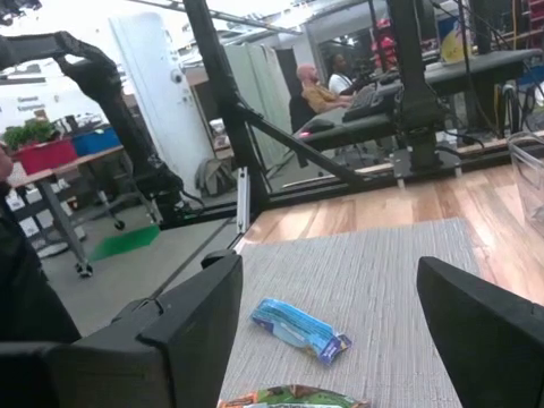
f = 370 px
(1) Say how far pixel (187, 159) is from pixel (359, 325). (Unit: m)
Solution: 3.661 m
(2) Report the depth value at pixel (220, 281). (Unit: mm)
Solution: Approximately 86 mm.
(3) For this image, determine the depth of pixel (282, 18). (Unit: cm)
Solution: It's about 389.8 cm away.
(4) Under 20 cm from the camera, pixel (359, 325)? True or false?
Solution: False
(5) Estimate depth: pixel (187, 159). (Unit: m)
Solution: Depth: 3.857 m.
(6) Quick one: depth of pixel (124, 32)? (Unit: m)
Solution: Approximately 3.605 m.
